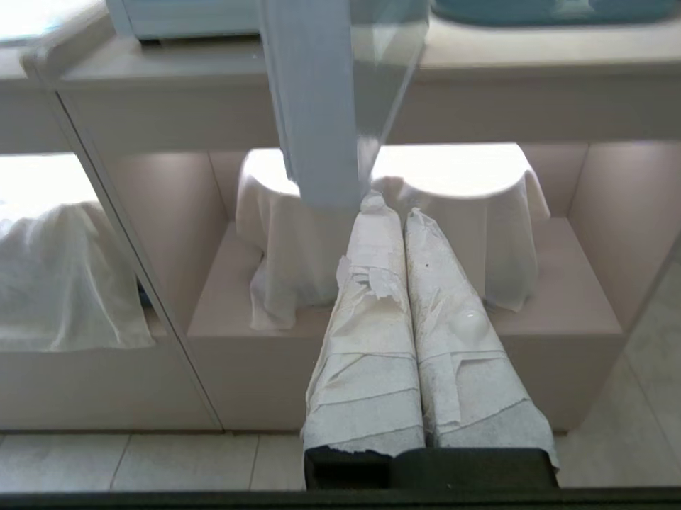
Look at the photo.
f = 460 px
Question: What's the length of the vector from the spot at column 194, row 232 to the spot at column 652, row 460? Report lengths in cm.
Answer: The distance is about 115.4 cm.

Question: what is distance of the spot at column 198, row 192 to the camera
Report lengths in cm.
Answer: It's 96.7 cm away.

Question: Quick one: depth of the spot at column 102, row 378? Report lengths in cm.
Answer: It's about 100.4 cm away.

